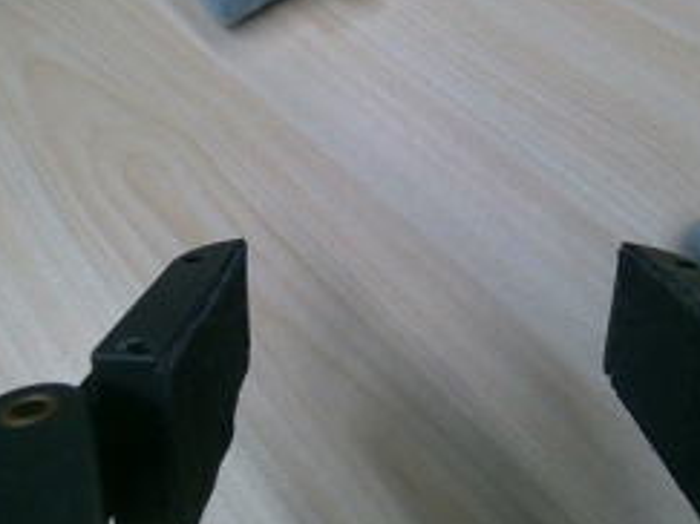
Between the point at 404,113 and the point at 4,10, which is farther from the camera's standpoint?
the point at 4,10

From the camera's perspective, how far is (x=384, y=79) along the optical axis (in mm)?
159

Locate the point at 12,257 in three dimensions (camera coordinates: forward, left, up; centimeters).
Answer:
(15.8, 8.4, 0.1)

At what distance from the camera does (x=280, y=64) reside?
0.545ft

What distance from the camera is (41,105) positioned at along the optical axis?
175 millimetres

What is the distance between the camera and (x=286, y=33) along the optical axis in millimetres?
170

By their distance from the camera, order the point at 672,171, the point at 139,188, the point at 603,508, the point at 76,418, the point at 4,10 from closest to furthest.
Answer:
the point at 76,418
the point at 603,508
the point at 672,171
the point at 139,188
the point at 4,10

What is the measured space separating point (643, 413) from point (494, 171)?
0.240 feet

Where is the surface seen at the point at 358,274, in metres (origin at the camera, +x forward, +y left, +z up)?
(0.141, -0.002, -0.003)

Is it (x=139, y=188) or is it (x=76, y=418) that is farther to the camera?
(x=139, y=188)

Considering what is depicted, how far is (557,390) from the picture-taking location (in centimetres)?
12.5

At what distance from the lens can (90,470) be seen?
0.06m

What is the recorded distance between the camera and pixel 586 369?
0.410ft

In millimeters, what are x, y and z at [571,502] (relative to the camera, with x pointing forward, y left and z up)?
(117, -41, -45)

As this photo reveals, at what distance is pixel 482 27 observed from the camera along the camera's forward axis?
0.523ft

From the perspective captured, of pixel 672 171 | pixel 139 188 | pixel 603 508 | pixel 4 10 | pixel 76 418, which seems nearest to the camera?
pixel 76 418

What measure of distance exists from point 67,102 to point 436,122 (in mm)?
103

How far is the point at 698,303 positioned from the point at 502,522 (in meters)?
0.06

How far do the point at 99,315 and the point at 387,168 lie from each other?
0.08 m

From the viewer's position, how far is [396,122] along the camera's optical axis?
0.15m

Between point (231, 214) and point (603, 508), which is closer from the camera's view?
point (603, 508)

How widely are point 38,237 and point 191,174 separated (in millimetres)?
42

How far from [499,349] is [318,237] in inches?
1.89
